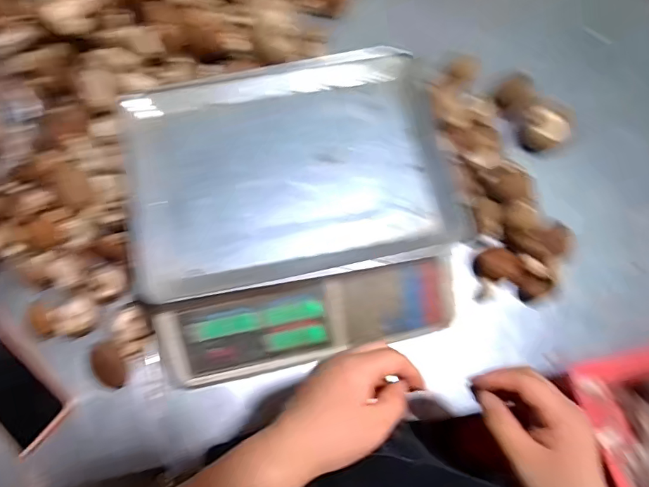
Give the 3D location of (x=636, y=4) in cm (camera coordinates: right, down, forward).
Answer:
(46.2, -35.6, 73.9)

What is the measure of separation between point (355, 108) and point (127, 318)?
35.2 centimetres

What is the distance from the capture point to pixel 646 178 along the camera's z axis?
0.672 meters

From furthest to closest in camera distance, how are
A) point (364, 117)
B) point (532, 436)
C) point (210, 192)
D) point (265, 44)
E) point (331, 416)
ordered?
point (265, 44) → point (364, 117) → point (210, 192) → point (532, 436) → point (331, 416)

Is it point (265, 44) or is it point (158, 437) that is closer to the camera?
point (158, 437)

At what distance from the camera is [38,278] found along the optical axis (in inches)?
20.69

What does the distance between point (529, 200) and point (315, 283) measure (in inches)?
11.47

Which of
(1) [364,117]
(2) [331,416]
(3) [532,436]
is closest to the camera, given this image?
(2) [331,416]

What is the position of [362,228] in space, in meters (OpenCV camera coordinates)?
(0.040, -0.016, 0.508)

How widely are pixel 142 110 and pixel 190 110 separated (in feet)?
0.163

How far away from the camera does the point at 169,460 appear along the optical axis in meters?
0.525

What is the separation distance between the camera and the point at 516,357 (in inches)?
23.80

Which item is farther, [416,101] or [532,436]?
[416,101]

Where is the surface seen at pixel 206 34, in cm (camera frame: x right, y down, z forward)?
(-14.6, -25.7, 56.9)

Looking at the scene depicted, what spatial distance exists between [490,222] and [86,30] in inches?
21.22

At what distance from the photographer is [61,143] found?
554 millimetres

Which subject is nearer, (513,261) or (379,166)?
(379,166)

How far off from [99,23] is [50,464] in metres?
0.513

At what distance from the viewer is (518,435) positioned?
0.358 metres

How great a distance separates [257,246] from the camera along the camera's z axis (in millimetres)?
486

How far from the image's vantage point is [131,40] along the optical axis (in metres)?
0.560

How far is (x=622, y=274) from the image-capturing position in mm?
624

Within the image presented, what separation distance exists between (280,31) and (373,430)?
507mm
